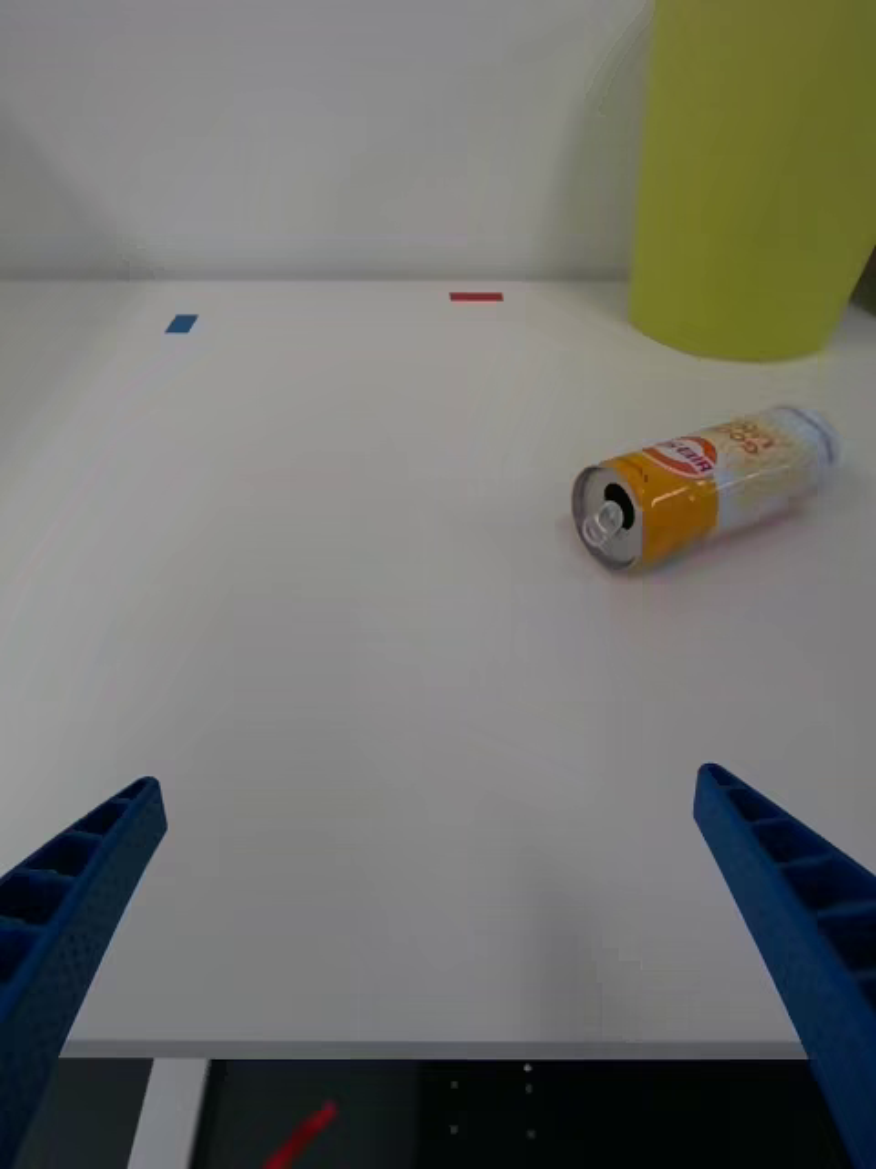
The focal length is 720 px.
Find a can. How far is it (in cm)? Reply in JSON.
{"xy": [665, 501], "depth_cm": 32.0}
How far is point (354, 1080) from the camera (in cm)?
19.7
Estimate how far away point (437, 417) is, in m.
0.461
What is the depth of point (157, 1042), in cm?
19.7
